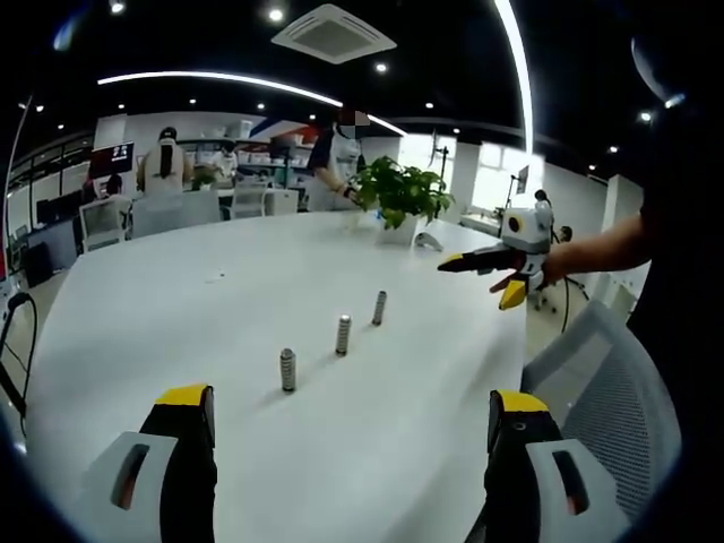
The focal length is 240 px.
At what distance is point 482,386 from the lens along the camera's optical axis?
0.878ft

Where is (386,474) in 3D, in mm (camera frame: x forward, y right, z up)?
(159, 25, -171)

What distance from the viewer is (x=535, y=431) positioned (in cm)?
5.7

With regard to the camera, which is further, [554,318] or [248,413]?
[554,318]

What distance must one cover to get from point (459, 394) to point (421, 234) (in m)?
0.798

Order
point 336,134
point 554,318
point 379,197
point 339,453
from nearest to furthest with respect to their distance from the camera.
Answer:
point 339,453 < point 379,197 < point 336,134 < point 554,318

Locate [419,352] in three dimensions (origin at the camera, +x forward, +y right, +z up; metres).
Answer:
(0.332, 0.090, -0.104)

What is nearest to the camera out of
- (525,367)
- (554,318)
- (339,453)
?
(339,453)

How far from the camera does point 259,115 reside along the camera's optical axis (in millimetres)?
4125

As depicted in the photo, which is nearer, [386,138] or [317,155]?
[317,155]

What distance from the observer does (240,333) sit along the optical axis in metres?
0.316

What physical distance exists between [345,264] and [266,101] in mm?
5604

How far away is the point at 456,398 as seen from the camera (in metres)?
0.249

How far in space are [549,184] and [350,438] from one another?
531.0 centimetres

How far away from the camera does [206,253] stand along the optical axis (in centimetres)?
59.1

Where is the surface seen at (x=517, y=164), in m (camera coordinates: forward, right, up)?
(3.670, 3.272, 2.386)

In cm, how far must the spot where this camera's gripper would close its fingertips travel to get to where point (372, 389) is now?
15.8

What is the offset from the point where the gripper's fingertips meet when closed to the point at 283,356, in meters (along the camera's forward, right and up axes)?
(0.103, -0.076, -0.016)

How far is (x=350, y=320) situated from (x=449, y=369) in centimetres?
15.5

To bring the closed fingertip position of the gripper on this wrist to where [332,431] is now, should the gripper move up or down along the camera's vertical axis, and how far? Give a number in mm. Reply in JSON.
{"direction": "down", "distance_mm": 88}

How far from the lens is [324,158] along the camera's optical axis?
53.68 inches

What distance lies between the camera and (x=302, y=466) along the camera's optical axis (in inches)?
6.23

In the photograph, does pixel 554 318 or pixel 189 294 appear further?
pixel 554 318

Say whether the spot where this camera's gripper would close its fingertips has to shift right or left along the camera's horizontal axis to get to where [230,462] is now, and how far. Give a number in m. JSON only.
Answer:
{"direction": "left", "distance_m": 0.116}

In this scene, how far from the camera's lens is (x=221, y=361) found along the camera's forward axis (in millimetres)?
257

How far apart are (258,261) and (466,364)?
525 millimetres

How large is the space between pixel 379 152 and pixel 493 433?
6203 millimetres
